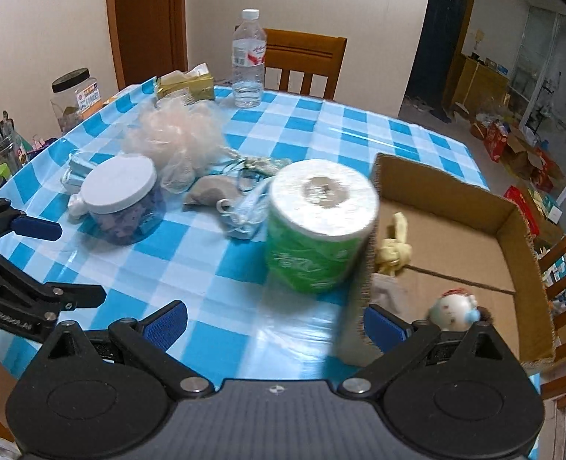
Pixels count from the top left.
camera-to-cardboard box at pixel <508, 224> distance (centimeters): 33
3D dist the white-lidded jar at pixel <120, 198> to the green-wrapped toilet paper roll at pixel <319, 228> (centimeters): 21
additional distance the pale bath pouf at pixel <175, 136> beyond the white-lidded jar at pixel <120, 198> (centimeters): 5
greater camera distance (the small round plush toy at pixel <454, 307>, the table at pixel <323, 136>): table
